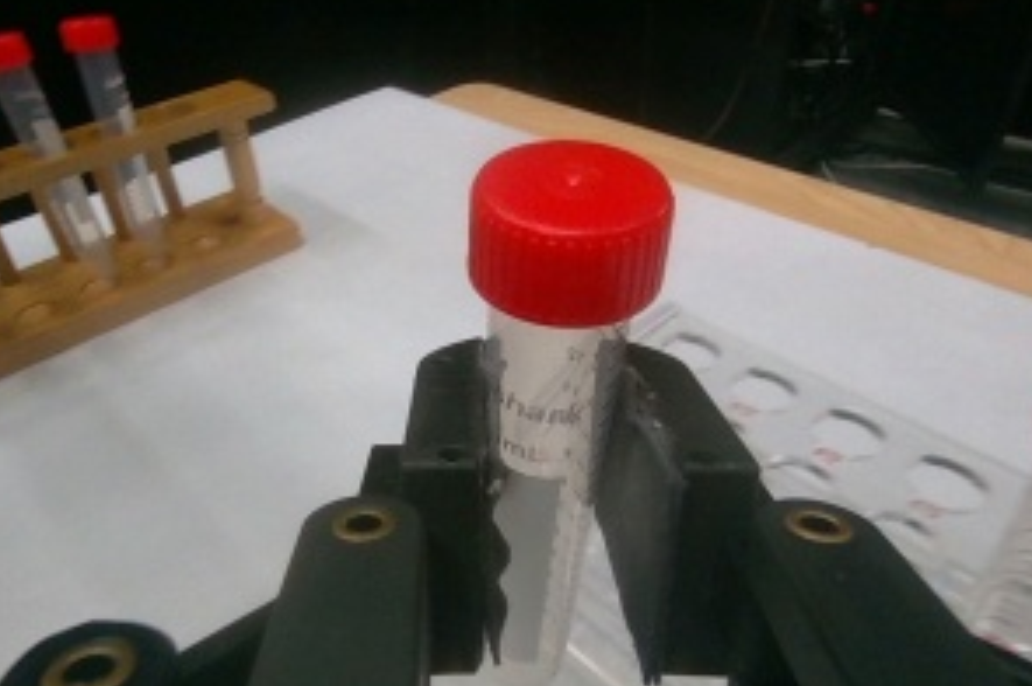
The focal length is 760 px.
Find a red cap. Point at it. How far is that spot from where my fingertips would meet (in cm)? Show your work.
Where the fingertips would meet: pixel (531, 411), depth ≈ 11.2 cm
Red cap: pixel (571, 232), depth ≈ 5.8 cm
Forward = object depth - fingertip depth = 5.8 - 11.2 = -5.4 cm
Right of the fingertips ≈ -0.1 cm
Down from the fingertips ≈ -1.7 cm
Distance = √(forward² + right² + down²) = √((-5.4)² + (-0.1)² + (-1.7)²) = 5.7 cm
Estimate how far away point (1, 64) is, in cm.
30.5
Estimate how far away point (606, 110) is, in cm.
163.3
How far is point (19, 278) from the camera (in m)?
0.384
